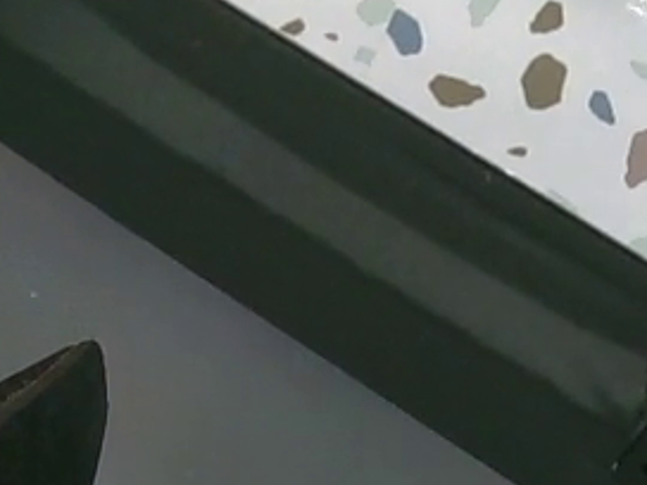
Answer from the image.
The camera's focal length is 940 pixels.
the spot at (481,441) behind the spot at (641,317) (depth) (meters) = 0.048
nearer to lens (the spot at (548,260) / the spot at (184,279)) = spot at (548,260)
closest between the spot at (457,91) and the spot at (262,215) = spot at (457,91)
